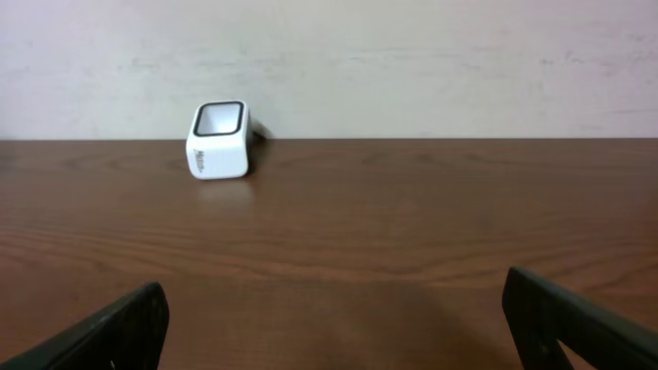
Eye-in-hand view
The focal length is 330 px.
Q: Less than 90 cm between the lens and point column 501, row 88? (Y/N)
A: Y.
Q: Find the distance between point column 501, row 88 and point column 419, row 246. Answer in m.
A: Approx. 0.335 m.
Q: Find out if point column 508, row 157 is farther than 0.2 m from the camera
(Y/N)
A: Y.
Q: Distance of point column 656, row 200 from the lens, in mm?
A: Approx. 406 mm.
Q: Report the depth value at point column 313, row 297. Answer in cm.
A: Approx. 30.6 cm.
